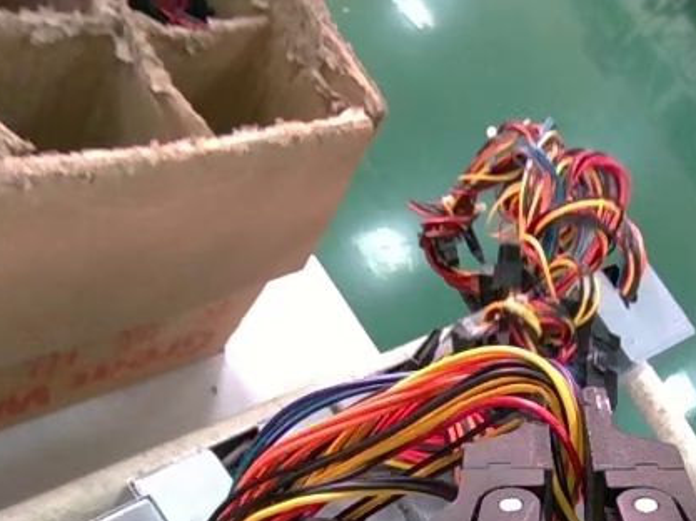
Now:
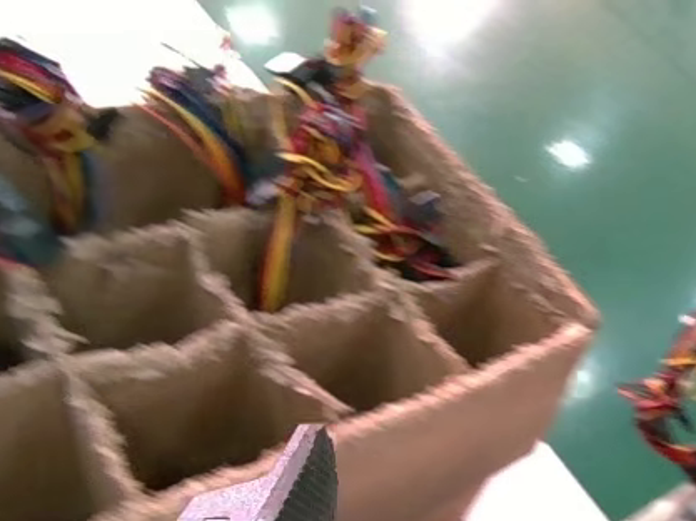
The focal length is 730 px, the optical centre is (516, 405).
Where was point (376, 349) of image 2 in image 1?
[101, 103]
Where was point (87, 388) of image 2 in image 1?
out of view
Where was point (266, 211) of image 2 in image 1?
out of view
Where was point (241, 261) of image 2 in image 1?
out of view
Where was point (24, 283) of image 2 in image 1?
out of view
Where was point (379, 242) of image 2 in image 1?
out of view
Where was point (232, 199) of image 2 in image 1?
out of view
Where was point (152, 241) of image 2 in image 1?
out of view
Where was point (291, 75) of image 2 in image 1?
out of view
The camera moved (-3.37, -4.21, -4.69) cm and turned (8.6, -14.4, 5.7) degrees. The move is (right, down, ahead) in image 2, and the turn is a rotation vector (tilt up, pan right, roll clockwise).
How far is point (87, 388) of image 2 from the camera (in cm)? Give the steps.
In image 1: out of view, so can't triangulate
Depth by eye ≈ 35.1 cm
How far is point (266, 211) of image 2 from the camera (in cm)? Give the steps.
In image 1: out of view, so can't triangulate
Depth by eye ≈ 46.9 cm
